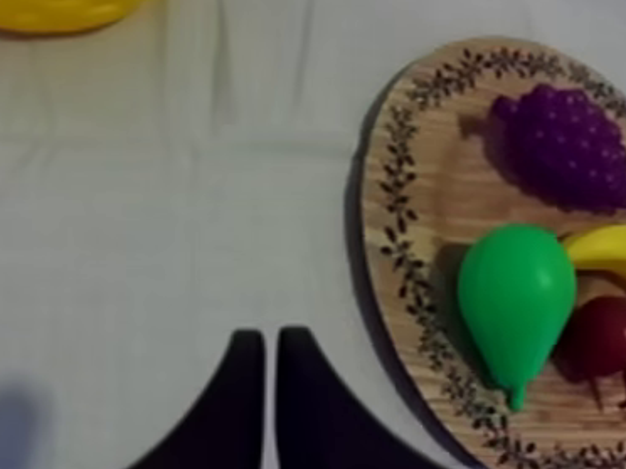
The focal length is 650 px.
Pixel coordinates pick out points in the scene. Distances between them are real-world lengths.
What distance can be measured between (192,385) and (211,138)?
140mm

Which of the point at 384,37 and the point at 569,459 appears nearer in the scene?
the point at 569,459

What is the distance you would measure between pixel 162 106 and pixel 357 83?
0.129m

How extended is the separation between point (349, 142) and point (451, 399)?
0.162 m

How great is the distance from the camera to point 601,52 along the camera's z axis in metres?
0.525

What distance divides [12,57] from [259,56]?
152 mm

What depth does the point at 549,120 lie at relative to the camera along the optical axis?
0.394 m

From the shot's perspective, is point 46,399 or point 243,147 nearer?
point 46,399

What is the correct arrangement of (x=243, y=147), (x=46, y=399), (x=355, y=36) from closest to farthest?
(x=46, y=399)
(x=243, y=147)
(x=355, y=36)

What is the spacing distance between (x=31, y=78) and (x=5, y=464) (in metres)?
0.211

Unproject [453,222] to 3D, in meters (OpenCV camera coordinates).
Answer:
(0.085, -0.007, 0.390)

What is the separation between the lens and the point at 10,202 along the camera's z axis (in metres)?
0.308

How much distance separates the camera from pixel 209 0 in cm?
40.0

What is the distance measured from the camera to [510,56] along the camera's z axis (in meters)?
0.460

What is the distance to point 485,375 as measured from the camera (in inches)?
13.93

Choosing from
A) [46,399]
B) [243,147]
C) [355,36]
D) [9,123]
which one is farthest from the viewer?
[355,36]

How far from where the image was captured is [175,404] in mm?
298

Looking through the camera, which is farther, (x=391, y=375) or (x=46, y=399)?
(x=391, y=375)

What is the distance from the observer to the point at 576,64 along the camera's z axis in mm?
489

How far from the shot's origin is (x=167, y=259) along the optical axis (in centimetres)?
32.6

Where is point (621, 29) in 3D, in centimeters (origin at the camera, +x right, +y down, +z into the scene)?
(30.1, -19.6, 55.6)

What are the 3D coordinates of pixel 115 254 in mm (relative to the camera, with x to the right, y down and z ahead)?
(-99, 10, 318)

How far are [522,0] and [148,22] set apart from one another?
318 mm
